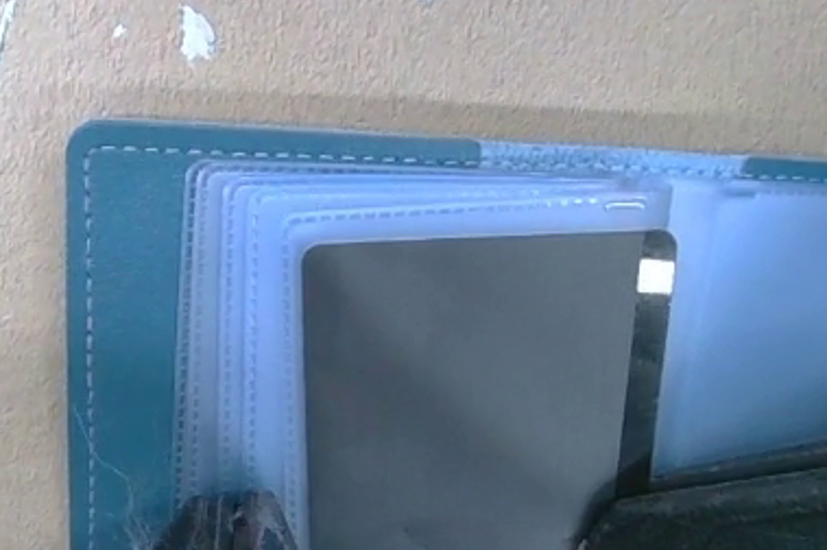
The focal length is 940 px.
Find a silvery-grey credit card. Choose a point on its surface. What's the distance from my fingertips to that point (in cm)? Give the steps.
Where the fingertips would meet: at (233, 515), depth ≈ 14.8 cm
Silvery-grey credit card: at (483, 337), depth ≈ 14.7 cm
Forward = object depth - fingertip depth = 14.7 - 14.8 = -0.1 cm
Right of the fingertips ≈ 3.9 cm
Down from the fingertips ≈ -2.8 cm
Total distance = √(forward² + right² + down²) = √((-0.1)² + 3.9² + (-2.8)²) = 4.8 cm
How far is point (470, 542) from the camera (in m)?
0.156
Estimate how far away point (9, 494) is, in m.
0.149
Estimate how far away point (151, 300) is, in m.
0.142
